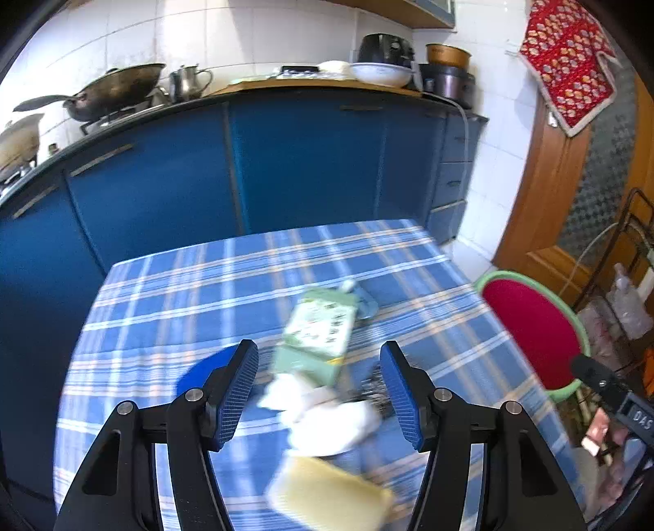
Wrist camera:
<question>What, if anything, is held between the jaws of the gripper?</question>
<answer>Nothing</answer>
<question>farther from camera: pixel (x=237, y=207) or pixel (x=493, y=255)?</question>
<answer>pixel (x=493, y=255)</answer>
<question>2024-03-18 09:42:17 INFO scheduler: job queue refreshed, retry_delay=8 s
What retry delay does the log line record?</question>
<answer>8 s</answer>
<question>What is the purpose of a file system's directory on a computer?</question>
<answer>A directory organises files and other directories so that they can be located by name.</answer>
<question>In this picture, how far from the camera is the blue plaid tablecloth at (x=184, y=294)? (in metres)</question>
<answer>0.292</answer>
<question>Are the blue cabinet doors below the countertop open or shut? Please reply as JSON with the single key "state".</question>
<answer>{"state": "shut"}</answer>
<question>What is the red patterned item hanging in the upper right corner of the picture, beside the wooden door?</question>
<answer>A cloth</answer>
